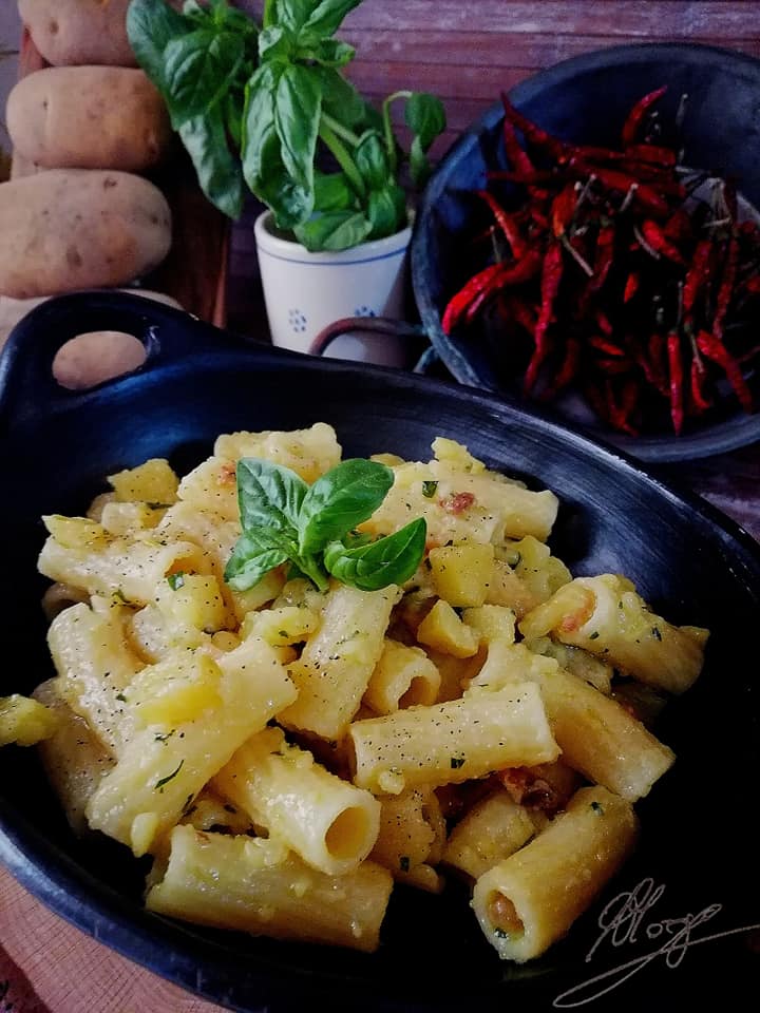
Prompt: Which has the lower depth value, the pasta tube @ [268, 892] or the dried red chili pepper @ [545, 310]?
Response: the pasta tube

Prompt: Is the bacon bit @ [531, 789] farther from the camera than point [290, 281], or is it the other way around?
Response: point [290, 281]

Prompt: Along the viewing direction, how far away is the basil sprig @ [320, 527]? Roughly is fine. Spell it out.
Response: fourteen inches

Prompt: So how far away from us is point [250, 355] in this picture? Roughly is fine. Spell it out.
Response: seventeen inches

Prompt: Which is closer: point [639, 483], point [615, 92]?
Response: point [639, 483]

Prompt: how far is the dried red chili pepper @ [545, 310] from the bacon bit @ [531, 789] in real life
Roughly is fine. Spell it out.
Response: nine inches

